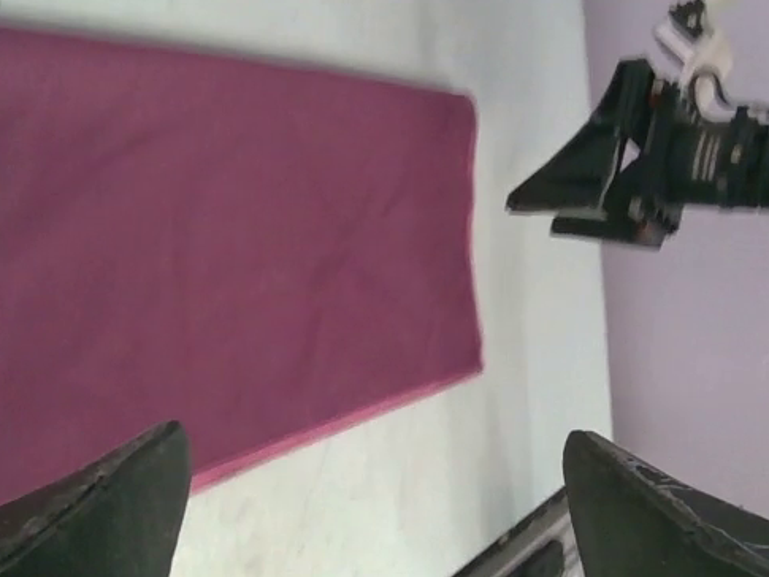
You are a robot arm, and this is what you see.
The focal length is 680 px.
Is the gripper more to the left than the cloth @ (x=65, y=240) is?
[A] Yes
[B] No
B
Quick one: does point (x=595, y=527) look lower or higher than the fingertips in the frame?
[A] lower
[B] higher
A
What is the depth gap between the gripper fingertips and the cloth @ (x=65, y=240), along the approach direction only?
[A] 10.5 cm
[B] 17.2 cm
B
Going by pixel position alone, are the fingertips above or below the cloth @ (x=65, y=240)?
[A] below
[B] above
A
